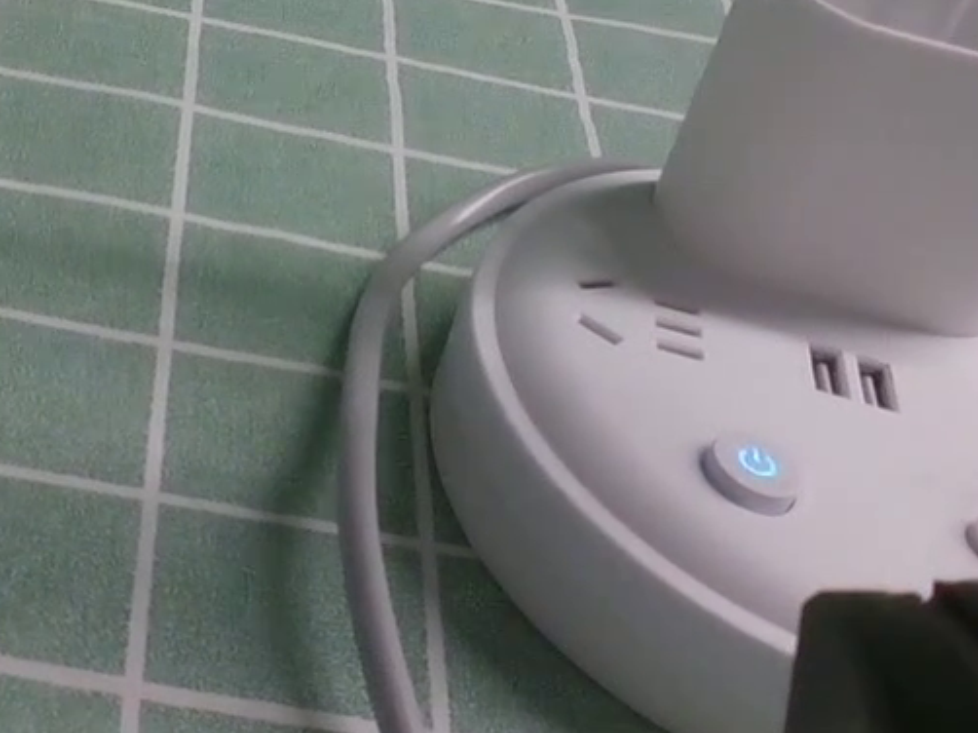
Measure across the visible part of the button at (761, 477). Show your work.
True size: about 1.5 cm
Edges: (707, 450), (796, 495)
Apparent size = sqrt((796 - 707)^2 + (495 - 450)^2) = 100 px
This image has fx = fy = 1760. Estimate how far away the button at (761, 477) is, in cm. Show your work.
Depth = focal length * true size / apparent size = 1760 * 1.5 / 100 = 26.4 cm
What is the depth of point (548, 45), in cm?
46.0
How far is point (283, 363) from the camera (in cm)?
34.1
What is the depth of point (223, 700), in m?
0.277
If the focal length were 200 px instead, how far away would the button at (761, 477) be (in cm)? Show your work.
Depth = focal length * true size / apparent size = 200 * 1.5 / 100 = 3.0 cm
